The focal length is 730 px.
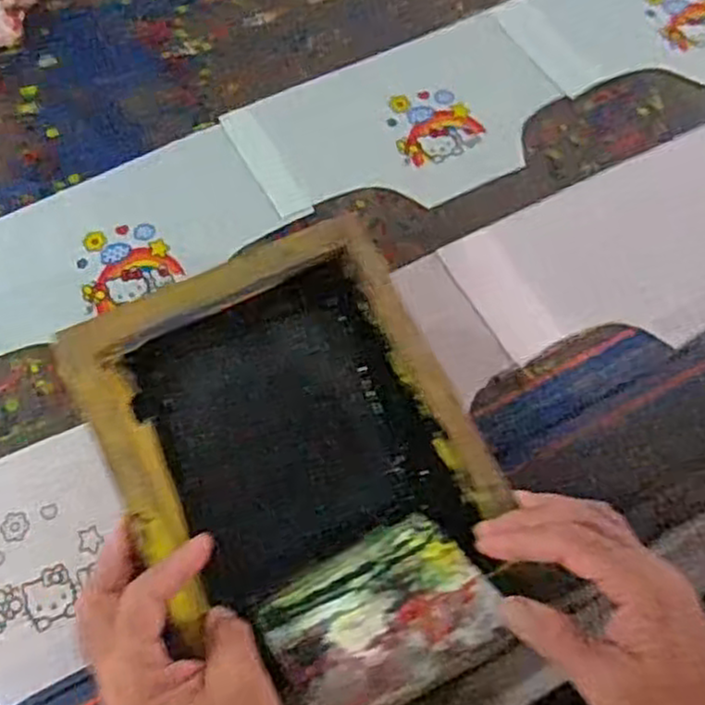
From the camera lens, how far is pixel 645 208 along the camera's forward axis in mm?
624

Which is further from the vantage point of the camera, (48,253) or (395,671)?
(48,253)

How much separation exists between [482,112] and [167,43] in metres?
0.299

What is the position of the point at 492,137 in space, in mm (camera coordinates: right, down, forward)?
(121, -189, 648)

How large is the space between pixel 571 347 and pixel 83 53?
0.503 metres

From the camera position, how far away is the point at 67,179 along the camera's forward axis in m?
0.601

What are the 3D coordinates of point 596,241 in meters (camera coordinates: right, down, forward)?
(0.194, -0.092, 0.614)

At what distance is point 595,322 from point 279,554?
302mm

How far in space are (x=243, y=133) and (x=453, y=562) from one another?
1.279 ft

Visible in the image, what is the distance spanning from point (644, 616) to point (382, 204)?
0.355 meters

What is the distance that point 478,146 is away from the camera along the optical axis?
0.643m

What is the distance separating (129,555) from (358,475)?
0.163 metres

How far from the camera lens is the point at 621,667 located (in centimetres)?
39.3

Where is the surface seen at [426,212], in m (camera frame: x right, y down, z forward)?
(0.059, -0.117, 0.611)

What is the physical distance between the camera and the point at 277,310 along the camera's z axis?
518mm

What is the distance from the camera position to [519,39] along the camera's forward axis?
70.0cm

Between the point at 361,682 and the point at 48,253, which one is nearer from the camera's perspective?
the point at 361,682

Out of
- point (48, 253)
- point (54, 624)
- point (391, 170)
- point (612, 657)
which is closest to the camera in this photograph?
point (612, 657)

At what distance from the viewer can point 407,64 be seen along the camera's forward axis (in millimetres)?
672

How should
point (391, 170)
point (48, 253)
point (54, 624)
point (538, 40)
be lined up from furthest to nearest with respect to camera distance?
point (538, 40)
point (391, 170)
point (48, 253)
point (54, 624)

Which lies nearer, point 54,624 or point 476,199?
point 54,624

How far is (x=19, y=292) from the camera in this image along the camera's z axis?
55.2cm

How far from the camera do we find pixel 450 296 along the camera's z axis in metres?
0.587
